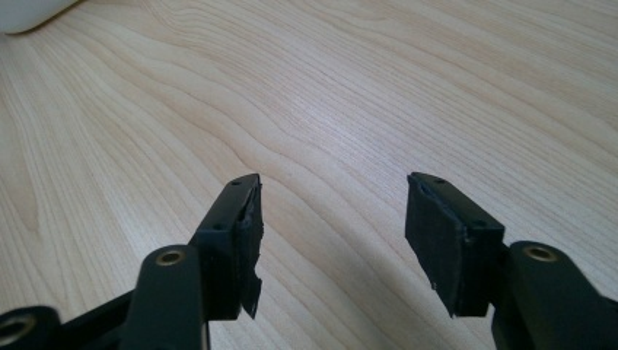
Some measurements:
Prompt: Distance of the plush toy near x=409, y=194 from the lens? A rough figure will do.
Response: No plush toy in view, so I can't say.

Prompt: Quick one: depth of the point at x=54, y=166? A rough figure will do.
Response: The point at x=54, y=166 sits about 19 cm away.

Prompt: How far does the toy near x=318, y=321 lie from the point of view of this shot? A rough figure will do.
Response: I can't see the toy here.

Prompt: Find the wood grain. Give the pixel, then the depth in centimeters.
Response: x=350, y=94, 18 cm

